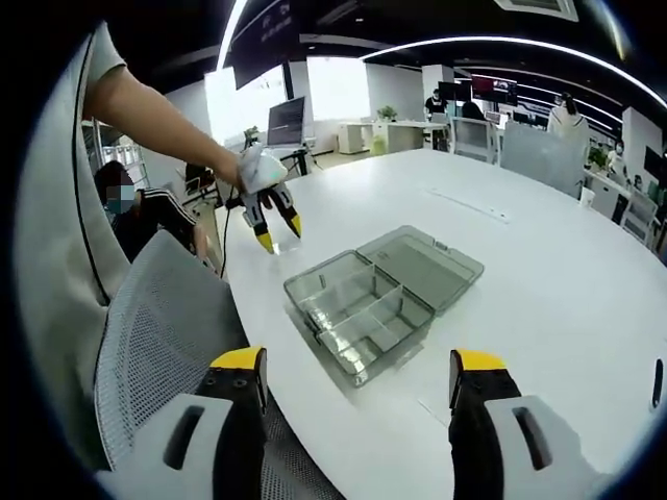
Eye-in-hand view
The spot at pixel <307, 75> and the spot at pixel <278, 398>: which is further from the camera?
The spot at pixel <307, 75> is further away.
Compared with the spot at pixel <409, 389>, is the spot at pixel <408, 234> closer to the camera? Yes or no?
No
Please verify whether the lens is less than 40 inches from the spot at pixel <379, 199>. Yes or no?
Yes
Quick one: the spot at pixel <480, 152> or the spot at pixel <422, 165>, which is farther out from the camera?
The spot at pixel <480, 152> is deeper.
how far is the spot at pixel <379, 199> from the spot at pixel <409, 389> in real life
19.3 inches
